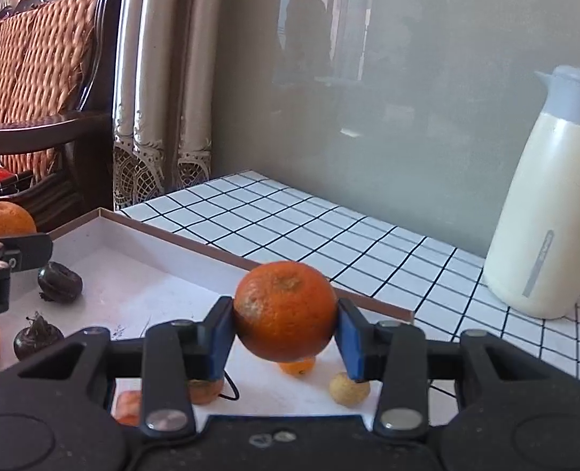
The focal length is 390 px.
Next, the distance between the point at [231, 162] and the cream thermos jug @ [568, 191]. Report lengths in cm. About 58.7 cm.
i need the depth for the point at [162, 103]
Report lengths in cm. About 65.0 cm.
Would you say the cream thermos jug @ [568, 191] or the point at [213, 157] is farther from the camera? The point at [213, 157].
which one is more distant the point at [231, 162] or the point at [127, 252] The point at [231, 162].
Roughly how far is the point at [213, 157] from the point at [482, 122] in the actual scene? Report lengths in cm. About 50.8 cm.
Depth reading at the point at [482, 122]? Report lengths in cm. About 48.0 cm.
In three-dimensional space, how far apart are the point at [127, 252] and the point at [162, 103]? Report lengths in cm. About 35.8 cm.
Which is more close to camera, the point at [484, 160] or the point at [79, 223]? The point at [79, 223].
